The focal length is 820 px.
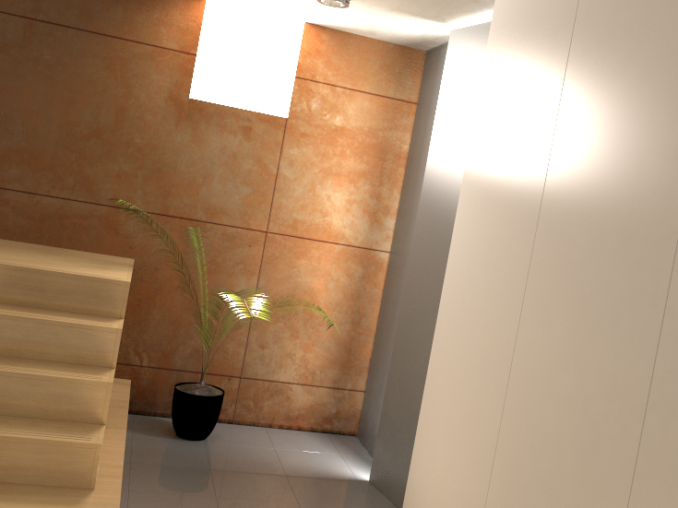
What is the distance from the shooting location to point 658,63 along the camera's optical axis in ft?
7.51

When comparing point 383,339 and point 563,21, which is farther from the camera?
point 383,339

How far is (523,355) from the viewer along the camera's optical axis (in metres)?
2.82

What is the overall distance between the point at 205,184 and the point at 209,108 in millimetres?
460

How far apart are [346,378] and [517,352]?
2.53 metres

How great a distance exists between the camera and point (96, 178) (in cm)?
483

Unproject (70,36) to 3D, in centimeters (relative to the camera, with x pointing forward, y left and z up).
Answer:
(471, 153, 124)

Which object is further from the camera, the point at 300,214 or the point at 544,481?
the point at 300,214

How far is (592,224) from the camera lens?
2508mm

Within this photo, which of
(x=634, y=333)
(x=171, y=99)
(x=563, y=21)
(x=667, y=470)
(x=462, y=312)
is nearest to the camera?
(x=667, y=470)

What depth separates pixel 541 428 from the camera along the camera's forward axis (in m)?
2.63

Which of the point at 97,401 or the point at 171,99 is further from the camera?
the point at 171,99

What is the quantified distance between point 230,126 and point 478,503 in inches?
112

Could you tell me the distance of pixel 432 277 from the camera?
4.19 metres

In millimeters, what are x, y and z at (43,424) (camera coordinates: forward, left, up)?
(3377, 1183, -684)

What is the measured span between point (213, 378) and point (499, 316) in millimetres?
2517

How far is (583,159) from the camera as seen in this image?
2621 millimetres

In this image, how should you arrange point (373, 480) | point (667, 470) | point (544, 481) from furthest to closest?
point (373, 480)
point (544, 481)
point (667, 470)

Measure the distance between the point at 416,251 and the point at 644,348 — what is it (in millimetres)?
2267

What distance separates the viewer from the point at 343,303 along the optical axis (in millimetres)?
5232

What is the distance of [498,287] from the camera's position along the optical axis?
122 inches

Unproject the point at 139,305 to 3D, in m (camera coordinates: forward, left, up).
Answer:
(4.96, 1.18, -0.31)

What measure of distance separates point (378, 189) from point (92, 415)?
2402 millimetres
